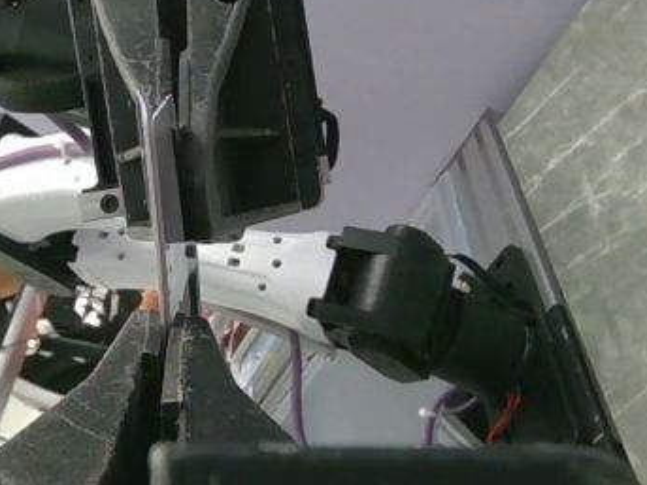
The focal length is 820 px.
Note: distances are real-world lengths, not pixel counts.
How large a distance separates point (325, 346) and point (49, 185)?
0.207m

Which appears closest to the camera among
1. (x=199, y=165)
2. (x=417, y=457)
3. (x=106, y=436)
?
(x=417, y=457)

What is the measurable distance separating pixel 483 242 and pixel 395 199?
16.3 centimetres

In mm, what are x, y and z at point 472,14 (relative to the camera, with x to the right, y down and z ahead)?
(128, -203, 746)

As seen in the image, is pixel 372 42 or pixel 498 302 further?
pixel 372 42

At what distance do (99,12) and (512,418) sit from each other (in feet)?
1.405

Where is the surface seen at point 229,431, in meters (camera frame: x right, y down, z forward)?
(-0.010, 0.020, 0.086)

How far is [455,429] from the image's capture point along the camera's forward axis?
63.7 centimetres

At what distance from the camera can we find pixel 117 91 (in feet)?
0.774

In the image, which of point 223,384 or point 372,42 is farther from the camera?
point 372,42

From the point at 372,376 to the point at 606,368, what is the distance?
32.4 cm

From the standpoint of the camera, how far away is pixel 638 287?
521 mm

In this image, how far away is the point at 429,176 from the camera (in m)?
0.844

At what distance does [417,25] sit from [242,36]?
0.548 meters

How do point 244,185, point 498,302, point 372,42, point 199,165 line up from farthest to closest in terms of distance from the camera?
point 372,42 > point 498,302 > point 244,185 > point 199,165

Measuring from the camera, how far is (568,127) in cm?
66.8

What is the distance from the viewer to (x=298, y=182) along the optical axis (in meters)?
0.235

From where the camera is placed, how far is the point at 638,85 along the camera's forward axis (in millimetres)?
606

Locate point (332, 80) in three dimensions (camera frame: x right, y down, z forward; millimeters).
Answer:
(6, -153, 776)

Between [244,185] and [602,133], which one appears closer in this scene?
[244,185]

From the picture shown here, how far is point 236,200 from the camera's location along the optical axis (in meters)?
0.221

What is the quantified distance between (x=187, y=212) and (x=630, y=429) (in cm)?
37.1

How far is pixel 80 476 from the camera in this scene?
71 mm
